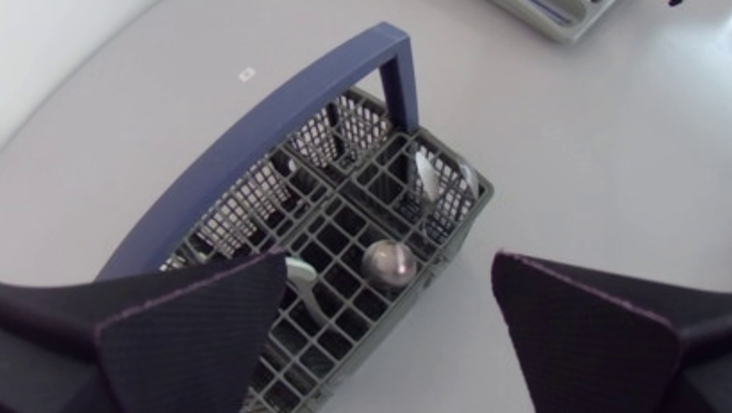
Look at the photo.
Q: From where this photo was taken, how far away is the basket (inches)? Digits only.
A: 9.5
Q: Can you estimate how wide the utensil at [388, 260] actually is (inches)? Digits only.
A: 1.1
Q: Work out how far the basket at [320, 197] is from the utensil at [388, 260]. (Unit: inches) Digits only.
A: 2.6
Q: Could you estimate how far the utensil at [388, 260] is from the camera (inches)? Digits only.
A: 7.8
